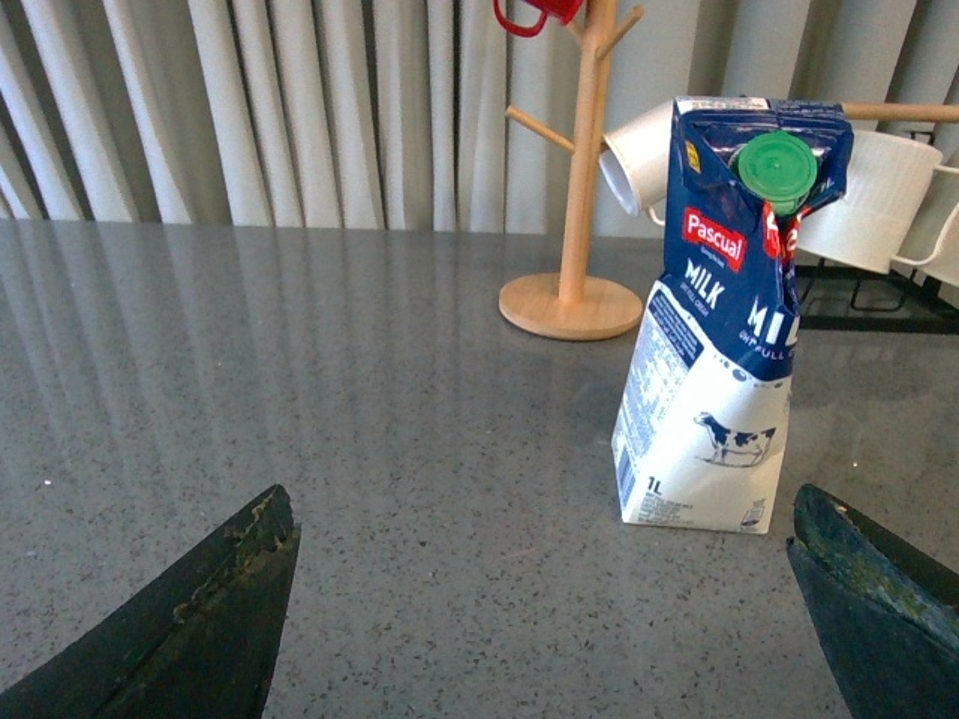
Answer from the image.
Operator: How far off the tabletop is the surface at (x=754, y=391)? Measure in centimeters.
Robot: Roughly 9.9 cm
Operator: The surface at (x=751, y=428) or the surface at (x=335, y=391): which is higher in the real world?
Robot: The surface at (x=751, y=428)
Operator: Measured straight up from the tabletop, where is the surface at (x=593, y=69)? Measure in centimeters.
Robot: Roughly 20.0 cm
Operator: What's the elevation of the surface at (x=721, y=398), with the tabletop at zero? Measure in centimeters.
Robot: Roughly 9.0 cm
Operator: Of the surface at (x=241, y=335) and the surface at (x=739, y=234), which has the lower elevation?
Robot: The surface at (x=241, y=335)
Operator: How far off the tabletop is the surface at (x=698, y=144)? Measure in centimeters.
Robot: Roughly 18.4 cm
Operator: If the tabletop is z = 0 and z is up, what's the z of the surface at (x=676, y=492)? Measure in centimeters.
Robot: Roughly 3.1 cm
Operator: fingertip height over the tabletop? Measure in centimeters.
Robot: Roughly 15.2 cm
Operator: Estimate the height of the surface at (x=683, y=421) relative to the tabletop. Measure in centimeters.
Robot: Roughly 7.1 cm
